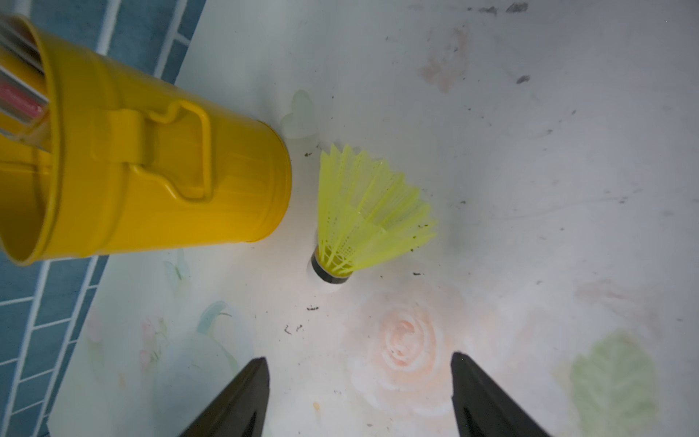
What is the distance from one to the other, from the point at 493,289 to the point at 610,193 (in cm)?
6.3

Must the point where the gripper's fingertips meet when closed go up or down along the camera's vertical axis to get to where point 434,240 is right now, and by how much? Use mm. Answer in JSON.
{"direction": "up", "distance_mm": 43}

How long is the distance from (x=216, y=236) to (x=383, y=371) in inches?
5.22

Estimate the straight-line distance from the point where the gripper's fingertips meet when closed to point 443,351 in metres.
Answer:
0.071

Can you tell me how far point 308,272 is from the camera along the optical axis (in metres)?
0.181

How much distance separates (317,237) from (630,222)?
0.532 feet

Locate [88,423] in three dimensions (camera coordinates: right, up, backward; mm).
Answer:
(-398, -276, -369)

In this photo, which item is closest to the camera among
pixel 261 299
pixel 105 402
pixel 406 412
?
pixel 406 412

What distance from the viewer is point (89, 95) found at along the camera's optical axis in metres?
0.090

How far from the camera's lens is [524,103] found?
0.397 ft

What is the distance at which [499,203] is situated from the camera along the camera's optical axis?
127mm

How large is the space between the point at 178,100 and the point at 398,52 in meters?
0.122

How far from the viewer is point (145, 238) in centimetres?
11.8

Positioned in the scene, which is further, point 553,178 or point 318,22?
point 318,22

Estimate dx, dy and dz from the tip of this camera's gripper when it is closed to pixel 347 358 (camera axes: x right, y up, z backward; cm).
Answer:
(-0.4, -3.5, -7.4)

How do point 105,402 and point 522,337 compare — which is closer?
point 522,337

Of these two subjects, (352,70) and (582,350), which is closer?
(582,350)

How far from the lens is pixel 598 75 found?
0.109 metres

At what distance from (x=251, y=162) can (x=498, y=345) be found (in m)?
0.169

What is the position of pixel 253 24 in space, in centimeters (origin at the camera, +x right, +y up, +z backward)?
(-8.0, 15.2, -19.9)

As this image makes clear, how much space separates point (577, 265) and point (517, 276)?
24 millimetres

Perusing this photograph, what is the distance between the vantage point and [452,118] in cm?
13.5

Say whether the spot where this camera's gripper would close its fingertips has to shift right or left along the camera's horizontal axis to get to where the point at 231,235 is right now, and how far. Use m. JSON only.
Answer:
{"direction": "left", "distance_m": 0.081}

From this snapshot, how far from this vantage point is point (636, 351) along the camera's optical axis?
0.106 meters

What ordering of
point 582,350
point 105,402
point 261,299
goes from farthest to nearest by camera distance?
point 105,402 → point 261,299 → point 582,350

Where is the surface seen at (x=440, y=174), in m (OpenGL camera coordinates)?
(0.050, 0.027, -0.139)

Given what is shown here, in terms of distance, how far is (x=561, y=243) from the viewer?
11.6 centimetres
